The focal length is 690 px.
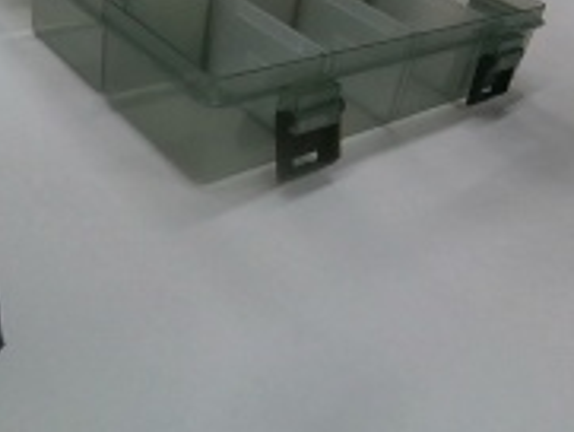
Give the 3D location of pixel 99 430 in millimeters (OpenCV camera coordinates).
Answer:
(-40, 46, 150)

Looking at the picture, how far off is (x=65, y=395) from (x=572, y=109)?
26.9cm

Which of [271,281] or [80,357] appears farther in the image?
[271,281]

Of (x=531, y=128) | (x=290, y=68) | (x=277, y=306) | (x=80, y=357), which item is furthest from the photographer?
(x=531, y=128)

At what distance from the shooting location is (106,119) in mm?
243

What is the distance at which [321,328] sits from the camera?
18.6 centimetres

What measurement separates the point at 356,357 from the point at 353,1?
0.504ft

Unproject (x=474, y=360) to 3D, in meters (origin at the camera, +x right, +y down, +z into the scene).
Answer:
(0.050, 0.038, 0.189)

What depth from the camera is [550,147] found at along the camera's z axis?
0.294 m

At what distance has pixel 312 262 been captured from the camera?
0.675ft

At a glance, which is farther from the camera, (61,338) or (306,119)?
(306,119)

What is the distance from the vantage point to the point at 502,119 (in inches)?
12.03

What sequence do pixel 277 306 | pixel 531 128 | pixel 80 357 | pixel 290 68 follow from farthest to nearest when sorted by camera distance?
1. pixel 531 128
2. pixel 290 68
3. pixel 277 306
4. pixel 80 357

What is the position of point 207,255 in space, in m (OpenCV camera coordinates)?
(-0.023, 0.011, 0.199)

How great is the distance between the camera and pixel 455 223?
9.30 inches

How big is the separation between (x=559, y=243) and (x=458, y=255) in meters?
0.042

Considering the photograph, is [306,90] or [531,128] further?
[531,128]

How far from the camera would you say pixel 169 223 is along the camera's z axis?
0.676 feet

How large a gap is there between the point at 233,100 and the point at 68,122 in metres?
0.071

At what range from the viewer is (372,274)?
0.207 metres

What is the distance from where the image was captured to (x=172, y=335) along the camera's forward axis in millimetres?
174

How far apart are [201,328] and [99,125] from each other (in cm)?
9.8
